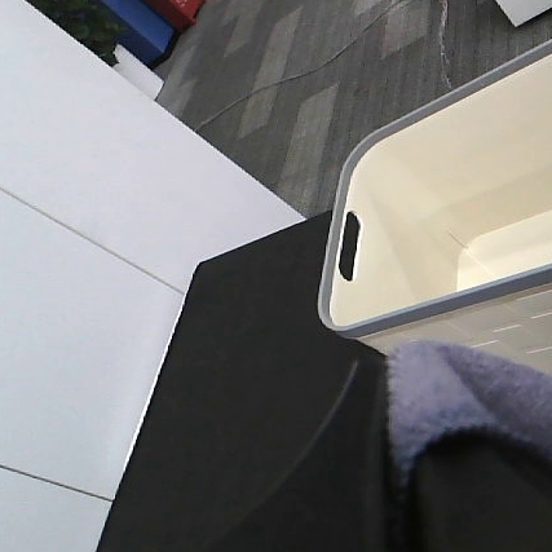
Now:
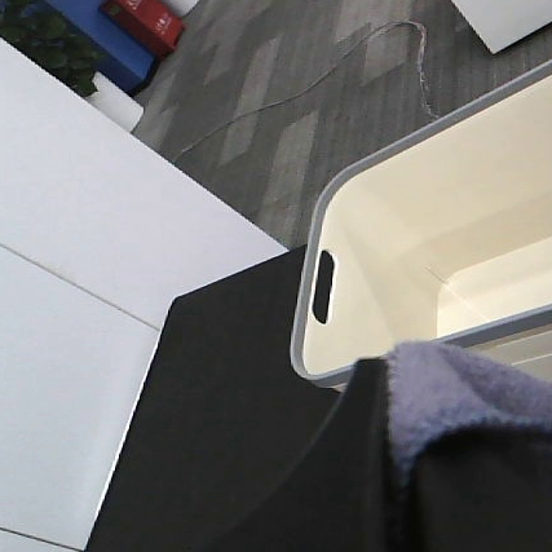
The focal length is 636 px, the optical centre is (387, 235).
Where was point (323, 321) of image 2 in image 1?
[349, 278]
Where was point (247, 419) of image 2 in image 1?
[271, 376]
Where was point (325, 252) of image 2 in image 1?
[350, 214]
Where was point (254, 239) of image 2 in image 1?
[274, 208]
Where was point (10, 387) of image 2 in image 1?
[44, 343]
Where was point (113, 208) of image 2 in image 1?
[139, 174]
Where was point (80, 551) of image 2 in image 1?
[110, 500]
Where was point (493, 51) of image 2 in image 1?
[515, 23]
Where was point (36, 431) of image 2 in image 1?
[69, 385]
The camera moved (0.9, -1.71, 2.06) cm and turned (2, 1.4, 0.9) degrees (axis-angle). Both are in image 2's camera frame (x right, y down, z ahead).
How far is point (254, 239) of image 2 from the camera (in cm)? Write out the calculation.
In image 1: (274, 208)
Lens distortion: small
Without the rotation = (274, 208) rotated by (-2, -1.4, -0.9) degrees = (258, 232)
Shift in y = 232 − 239 = -7 px, too small to triangulate
Estimated depth ≈ 161.4 cm
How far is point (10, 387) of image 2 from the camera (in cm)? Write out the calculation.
In image 1: (44, 343)
Lens distortion: too large to triangulate
Estimated depth ≈ 102.0 cm
